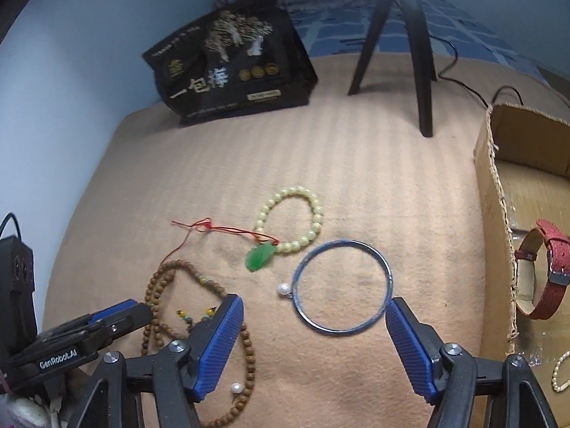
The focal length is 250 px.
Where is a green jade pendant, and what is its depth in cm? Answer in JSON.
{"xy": [257, 257], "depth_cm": 19.6}
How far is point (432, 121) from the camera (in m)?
0.220
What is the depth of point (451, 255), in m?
0.159
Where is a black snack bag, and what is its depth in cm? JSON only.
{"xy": [240, 60], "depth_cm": 25.1}
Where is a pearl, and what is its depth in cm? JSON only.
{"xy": [284, 289], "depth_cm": 17.7}
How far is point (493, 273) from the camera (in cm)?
12.3
